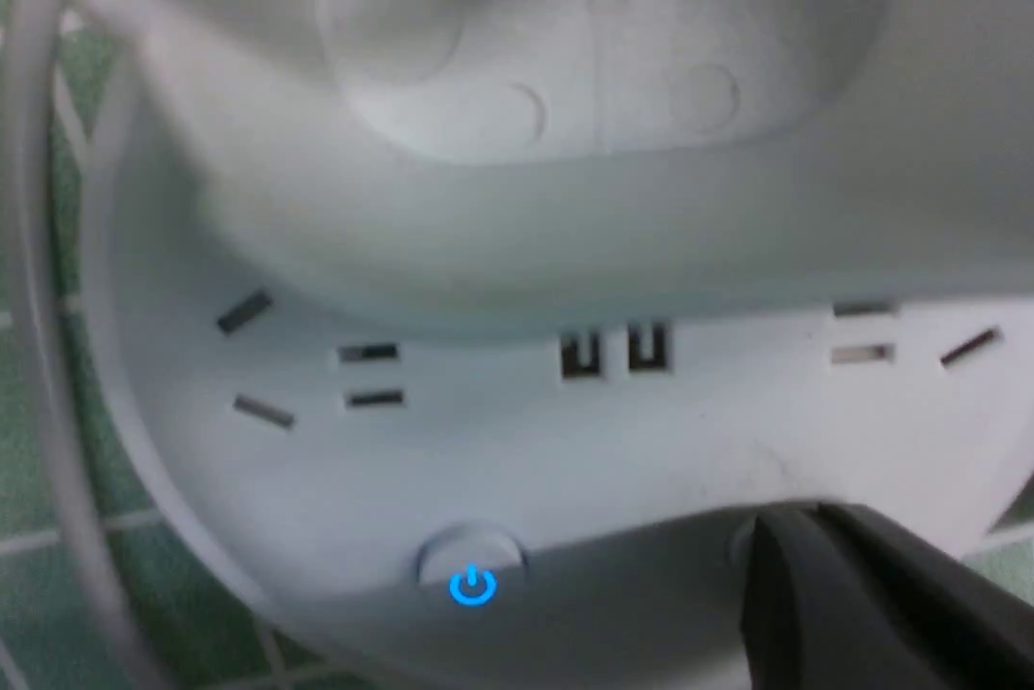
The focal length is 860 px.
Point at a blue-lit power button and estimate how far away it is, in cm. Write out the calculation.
Location: (473, 563)
Opposite edges: (418, 568), (525, 568)
Apparent size = 525 - 418 = 107 px
Physical size ≈ 1.5 cm
Distance = focal length × physical size / apparent size = 860 × 1.5 / 107 = 12.1 cm
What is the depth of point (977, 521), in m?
0.126
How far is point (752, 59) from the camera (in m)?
0.102
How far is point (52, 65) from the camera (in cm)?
12.4
